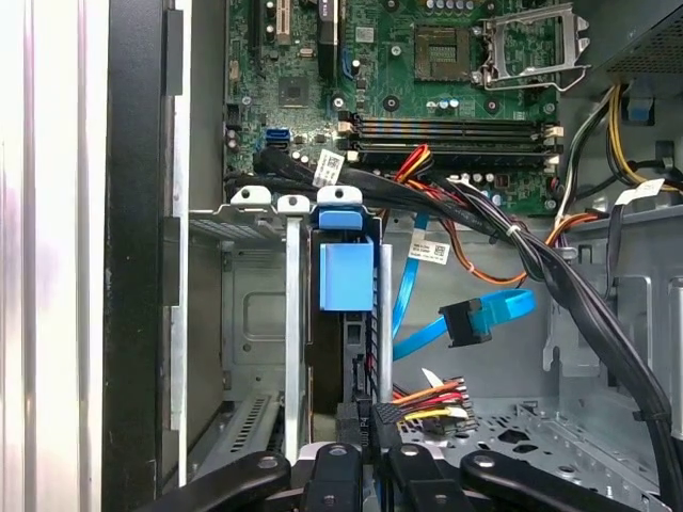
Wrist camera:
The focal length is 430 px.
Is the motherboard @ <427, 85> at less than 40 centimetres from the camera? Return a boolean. true
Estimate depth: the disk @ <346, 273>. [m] 0.165 metres
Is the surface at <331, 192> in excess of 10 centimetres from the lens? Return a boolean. true
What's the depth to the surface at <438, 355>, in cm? 32.4 centimetres
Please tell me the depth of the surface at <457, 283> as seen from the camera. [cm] 32.5 centimetres
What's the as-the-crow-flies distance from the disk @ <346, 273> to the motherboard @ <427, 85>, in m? 0.208 metres
